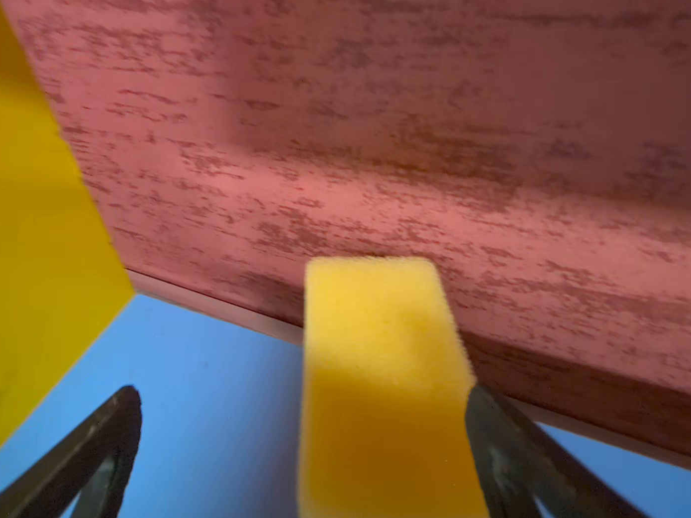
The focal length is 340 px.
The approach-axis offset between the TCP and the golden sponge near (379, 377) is 0.034 meters.
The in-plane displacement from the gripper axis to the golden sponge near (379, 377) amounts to 0.035 meters right and 0.032 meters down.
